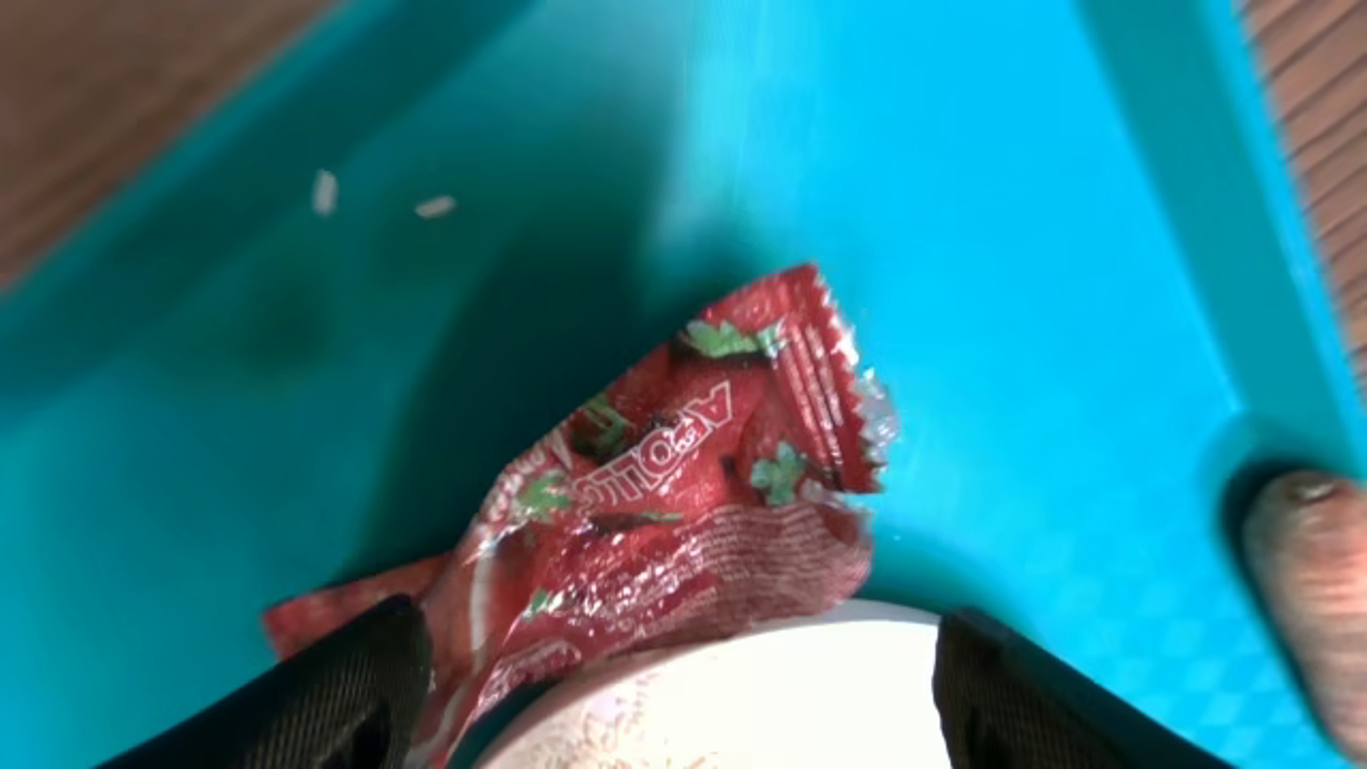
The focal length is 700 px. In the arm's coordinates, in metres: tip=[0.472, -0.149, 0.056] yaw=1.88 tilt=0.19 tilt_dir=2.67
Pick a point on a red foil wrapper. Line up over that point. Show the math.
Red foil wrapper: at (667, 532)
Where the gripper would land: (663, 547)
Error right in the image ≈ 0.001 m
Error up in the image ≈ 0.003 m
Image right, in the arm's axes = (cos(yaw), sin(yaw)) = (cos(1.88), sin(1.88)) = (-0.304, 0.953)
Image up, in the arm's axes = (-sin(yaw), cos(yaw)) = (-0.953, -0.304)
Move = error right · image right + error up · image up = 0.001 · (-0.304, 0.953) + 0.003 · (-0.953, -0.304) = (-0.003, 0.000) m
Goal = tip + move = (0.472, -0.149) + (-0.003, 0.000) = (0.469, -0.149) m
Distance to move = √((-0.003)² + 0.000²) = 0.003 m
Already lined up (within 0.02 m)? 0.003 < 0.02, so yes
